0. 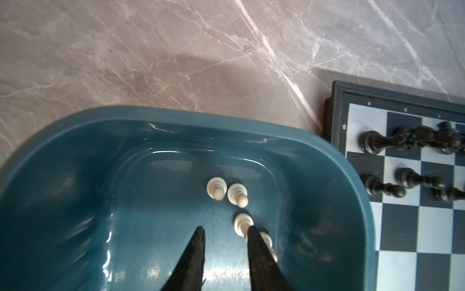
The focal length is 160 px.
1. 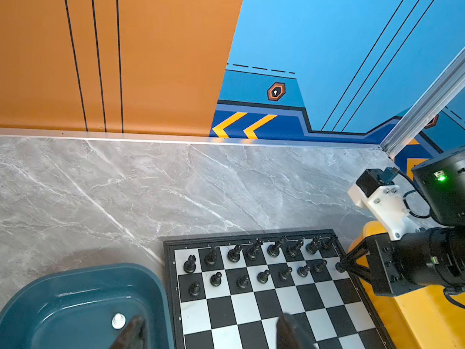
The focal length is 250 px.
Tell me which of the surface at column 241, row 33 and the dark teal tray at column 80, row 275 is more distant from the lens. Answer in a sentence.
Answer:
Of the surface at column 241, row 33 and the dark teal tray at column 80, row 275, the camera is farther from the surface at column 241, row 33.
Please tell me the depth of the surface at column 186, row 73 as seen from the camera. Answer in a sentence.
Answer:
Along the camera's viewing axis, the surface at column 186, row 73 is 49.8 cm out.
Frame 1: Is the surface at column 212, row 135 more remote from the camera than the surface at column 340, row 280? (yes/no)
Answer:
Yes
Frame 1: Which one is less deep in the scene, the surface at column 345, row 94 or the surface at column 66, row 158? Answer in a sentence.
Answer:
From the camera's viewpoint, the closer of the surface at column 345, row 94 and the surface at column 66, row 158 is the surface at column 66, row 158.
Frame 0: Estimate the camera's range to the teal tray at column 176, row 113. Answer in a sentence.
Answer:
Looking through the camera, the teal tray at column 176, row 113 is about 6.8 cm away.
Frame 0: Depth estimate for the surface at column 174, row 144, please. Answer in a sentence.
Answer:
The distance between the lens and the surface at column 174, row 144 is 12.1 cm.
